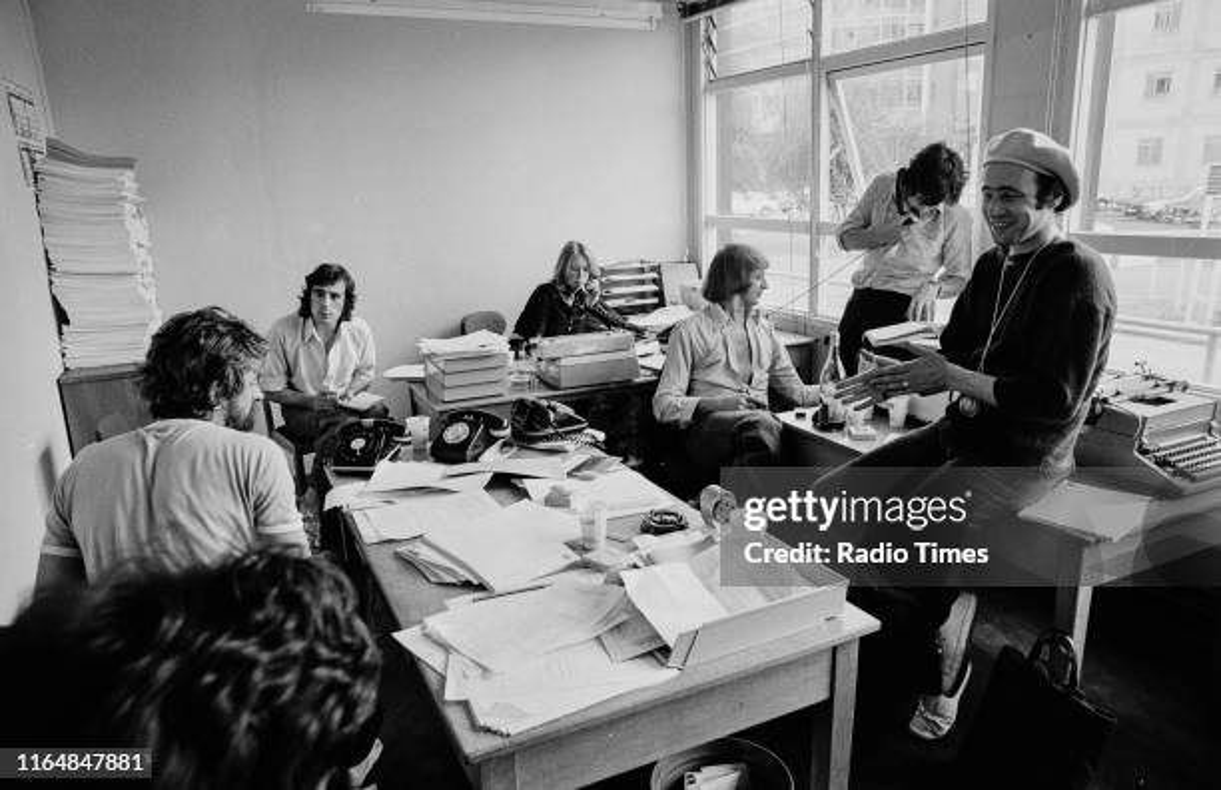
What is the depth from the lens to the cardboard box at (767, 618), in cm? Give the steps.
Edge pixels: (674, 644), (846, 588)
Physical size parallel to the image plane ≈ 32.0 cm
Apparent size = √((846 − 674)² + (644 − 588)²) = 181 px
Focal length ≈ 820 px
Distance from the camera = focal length × physical size / apparent size = 820 × 32.0 / 181 = 145.0 cm
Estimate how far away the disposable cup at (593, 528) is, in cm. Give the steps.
Edge pixels: (593, 500), (593, 550)
Physical size parallel to the image plane ≈ 11.3 cm
Apparent size = 550 − 500 = 50 px
Distance from the camera = focal length × physical size / apparent size = 820 × 11.3 / 50 = 185.3 cm
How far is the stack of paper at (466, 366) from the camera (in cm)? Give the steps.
Edge pixels: (419, 354), (513, 354)
Physical size parallel to the image plane ≈ 37.4 cm
Apparent size = 513 − 419 = 94 px
Distance from the camera = focal length × physical size / apparent size = 820 × 37.4 / 94 = 326.3 cm
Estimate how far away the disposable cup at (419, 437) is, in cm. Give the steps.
Edge pixels: (423, 414), (421, 454)
Physical size parallel to the image plane ≈ 12.7 cm
Apparent size = √((423 − 421)² + (454 − 414)²) = 40 px
Distance from the camera = focal length × physical size / apparent size = 820 × 12.7 / 40 = 260.4 cm
